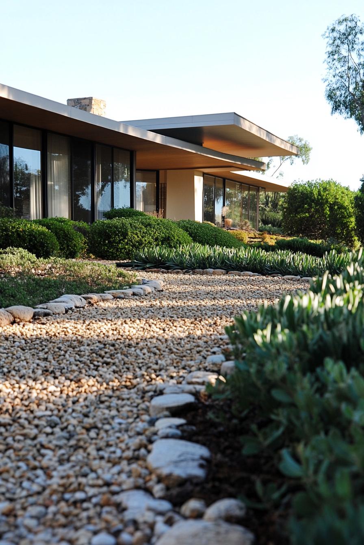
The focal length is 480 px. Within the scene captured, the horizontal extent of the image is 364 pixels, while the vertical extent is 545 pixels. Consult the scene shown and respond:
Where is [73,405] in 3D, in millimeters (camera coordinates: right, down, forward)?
(-660, 808, 2930)

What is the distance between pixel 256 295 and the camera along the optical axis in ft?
21.8

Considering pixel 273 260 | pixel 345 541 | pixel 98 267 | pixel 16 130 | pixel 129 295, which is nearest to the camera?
pixel 345 541

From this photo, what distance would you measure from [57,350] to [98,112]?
1471cm

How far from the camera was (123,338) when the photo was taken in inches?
169

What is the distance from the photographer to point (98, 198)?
1504cm

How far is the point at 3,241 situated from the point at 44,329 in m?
5.40

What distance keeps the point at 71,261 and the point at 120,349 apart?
477 centimetres

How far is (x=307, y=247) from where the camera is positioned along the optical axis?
1355cm

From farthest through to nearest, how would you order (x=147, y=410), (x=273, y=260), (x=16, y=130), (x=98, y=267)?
(x=16, y=130), (x=273, y=260), (x=98, y=267), (x=147, y=410)

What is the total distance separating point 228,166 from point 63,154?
849cm

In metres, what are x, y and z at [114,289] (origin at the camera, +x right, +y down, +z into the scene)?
(-0.94, 0.24, 6.75)

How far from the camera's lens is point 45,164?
42.8 feet

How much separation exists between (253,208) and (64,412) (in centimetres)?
2810

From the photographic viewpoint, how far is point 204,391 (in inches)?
113

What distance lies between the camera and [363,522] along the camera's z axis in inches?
41.3

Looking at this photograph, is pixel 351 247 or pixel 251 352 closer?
pixel 251 352

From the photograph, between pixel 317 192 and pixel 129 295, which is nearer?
pixel 129 295

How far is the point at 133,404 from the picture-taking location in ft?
9.49

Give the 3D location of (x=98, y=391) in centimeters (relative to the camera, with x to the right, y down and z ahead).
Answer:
(-54, 77, 314)

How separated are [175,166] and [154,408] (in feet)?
60.9

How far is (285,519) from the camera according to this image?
1.57 meters

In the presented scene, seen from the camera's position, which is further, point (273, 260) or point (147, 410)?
point (273, 260)
